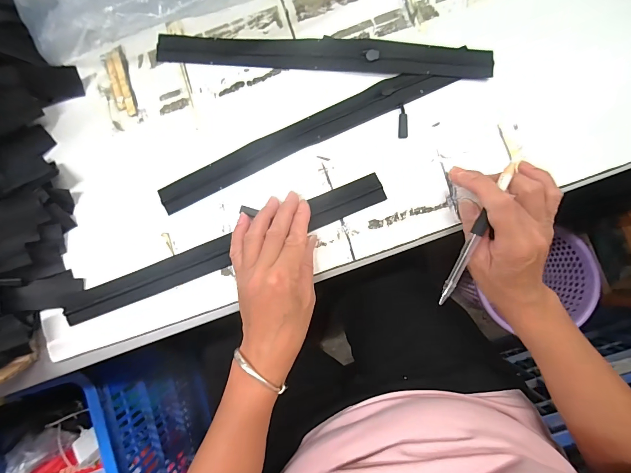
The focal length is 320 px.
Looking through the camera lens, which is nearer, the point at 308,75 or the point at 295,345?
the point at 295,345

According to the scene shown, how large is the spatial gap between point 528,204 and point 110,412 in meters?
0.635

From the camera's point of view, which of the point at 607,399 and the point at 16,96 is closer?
the point at 607,399

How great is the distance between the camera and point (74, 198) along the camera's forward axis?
0.340m

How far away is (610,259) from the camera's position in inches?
35.76

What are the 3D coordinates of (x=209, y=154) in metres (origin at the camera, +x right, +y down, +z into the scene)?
(-0.112, -0.087, 0.335)

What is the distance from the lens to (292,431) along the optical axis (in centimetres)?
38.7

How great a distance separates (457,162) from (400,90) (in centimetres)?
9.3

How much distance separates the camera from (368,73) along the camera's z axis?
32.6cm

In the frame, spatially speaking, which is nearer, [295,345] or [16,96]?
[295,345]

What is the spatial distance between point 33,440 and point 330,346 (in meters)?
0.778

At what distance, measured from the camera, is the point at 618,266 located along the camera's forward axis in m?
0.892

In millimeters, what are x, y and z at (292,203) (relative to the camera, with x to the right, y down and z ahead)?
(-23, -33, 313)

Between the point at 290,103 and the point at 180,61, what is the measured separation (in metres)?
0.133

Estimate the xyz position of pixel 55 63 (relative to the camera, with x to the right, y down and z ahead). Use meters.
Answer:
(-0.289, -0.193, 0.351)

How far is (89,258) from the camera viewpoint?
0.338 m

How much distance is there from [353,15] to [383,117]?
117 millimetres

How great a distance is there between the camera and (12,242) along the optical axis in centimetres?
31.0

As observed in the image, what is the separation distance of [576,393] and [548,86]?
30.0 centimetres

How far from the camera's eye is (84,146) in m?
0.348

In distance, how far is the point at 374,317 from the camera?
0.414m
